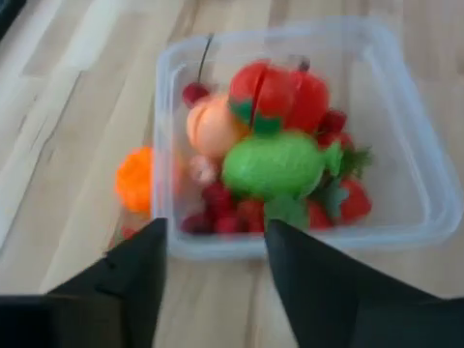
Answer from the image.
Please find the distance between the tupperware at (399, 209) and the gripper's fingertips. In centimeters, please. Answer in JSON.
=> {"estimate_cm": 19.4}
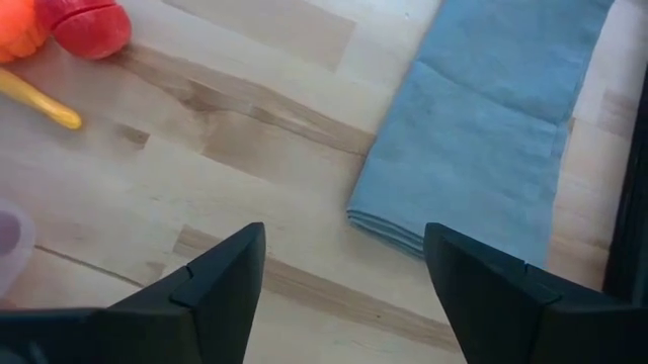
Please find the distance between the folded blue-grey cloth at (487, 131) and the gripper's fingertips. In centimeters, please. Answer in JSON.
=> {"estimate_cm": 16.8}
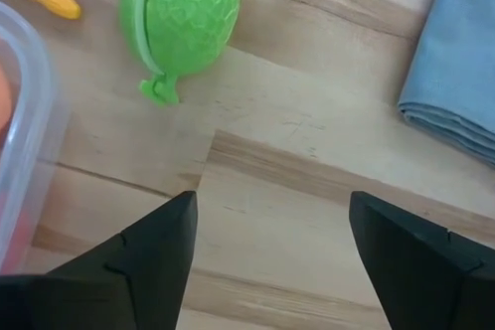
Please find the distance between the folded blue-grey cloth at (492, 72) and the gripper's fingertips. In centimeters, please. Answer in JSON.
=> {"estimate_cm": 15.9}
